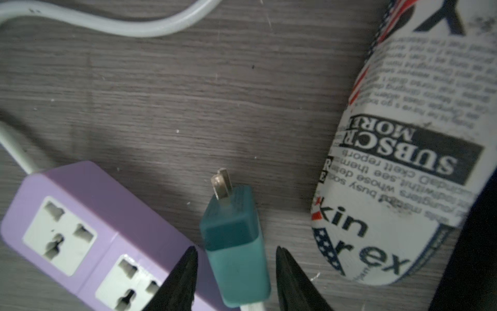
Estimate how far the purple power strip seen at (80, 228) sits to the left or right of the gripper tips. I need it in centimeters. left by 8.7 cm
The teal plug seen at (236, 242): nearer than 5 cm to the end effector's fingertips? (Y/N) Y
